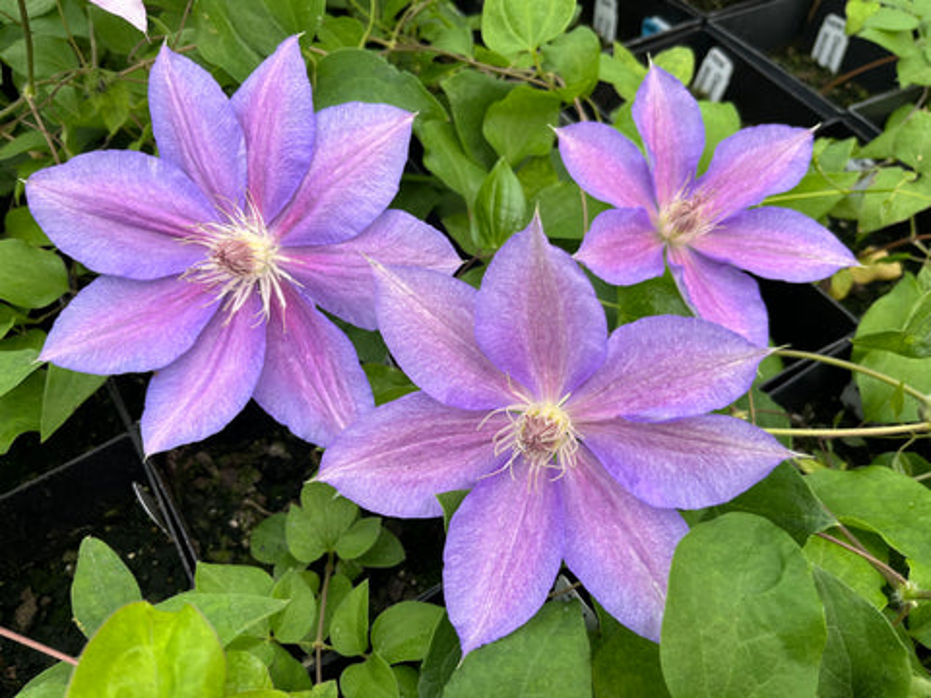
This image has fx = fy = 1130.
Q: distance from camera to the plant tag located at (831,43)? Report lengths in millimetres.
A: 745 millimetres
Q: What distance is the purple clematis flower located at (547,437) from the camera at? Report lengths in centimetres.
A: 33 centimetres
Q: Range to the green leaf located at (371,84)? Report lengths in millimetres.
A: 398 millimetres
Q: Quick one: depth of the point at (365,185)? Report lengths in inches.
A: 14 inches
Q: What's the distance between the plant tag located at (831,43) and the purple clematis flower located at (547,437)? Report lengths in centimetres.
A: 52 centimetres
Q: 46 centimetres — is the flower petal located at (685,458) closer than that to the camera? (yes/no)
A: Yes
